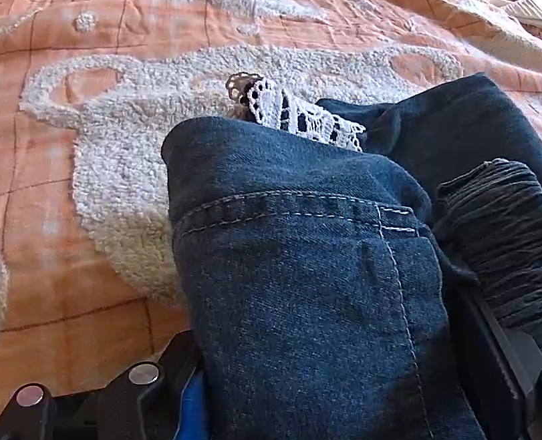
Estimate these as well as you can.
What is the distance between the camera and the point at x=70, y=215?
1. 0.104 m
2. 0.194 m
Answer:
2.
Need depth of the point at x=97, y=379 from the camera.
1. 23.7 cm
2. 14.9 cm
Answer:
2.
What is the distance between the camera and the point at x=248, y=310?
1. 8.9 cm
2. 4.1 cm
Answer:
1.
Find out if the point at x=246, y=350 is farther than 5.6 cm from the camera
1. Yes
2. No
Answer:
1.
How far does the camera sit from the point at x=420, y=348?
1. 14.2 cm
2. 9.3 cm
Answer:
2.
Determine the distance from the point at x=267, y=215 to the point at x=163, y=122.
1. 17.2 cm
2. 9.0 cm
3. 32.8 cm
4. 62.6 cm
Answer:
1.
